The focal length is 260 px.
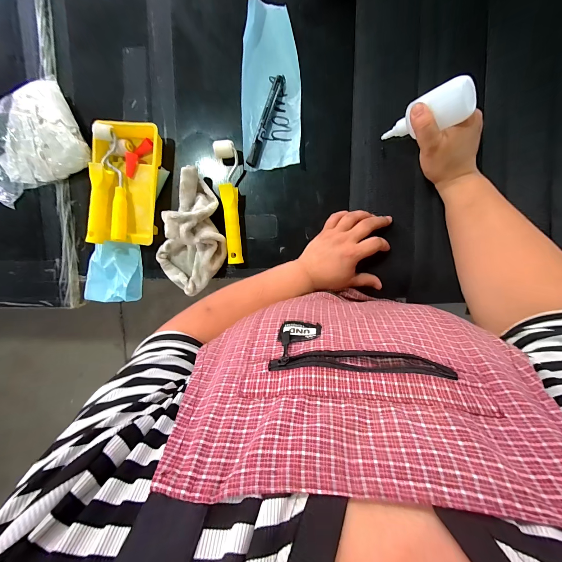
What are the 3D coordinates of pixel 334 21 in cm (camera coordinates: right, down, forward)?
(8.5, -41.1, 40.8)

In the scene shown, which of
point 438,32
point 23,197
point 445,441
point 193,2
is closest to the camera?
point 445,441

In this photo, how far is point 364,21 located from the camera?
0.402m

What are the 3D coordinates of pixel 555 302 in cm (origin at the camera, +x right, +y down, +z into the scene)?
(28.0, 2.2, 26.3)

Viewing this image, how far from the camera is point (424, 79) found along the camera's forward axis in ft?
1.277

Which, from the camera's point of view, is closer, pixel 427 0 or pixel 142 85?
pixel 427 0

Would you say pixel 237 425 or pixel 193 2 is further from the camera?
pixel 193 2

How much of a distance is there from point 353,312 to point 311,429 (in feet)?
0.440

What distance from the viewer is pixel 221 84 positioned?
450mm

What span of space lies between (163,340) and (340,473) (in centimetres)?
22.7

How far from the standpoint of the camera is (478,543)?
0.399 feet

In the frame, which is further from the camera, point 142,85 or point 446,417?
point 142,85

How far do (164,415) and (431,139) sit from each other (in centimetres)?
41.6

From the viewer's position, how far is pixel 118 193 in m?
0.445

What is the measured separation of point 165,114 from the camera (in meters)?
0.458

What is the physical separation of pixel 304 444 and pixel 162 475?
3.18 inches

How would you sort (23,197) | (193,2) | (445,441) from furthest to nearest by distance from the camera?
(23,197), (193,2), (445,441)

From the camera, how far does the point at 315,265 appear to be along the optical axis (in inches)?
15.74

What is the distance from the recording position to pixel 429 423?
160mm

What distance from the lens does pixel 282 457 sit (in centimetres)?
14.5

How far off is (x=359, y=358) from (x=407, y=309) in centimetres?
9.9

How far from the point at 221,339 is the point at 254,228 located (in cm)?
25.0

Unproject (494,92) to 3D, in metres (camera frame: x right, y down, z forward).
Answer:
(0.310, -0.274, 0.375)
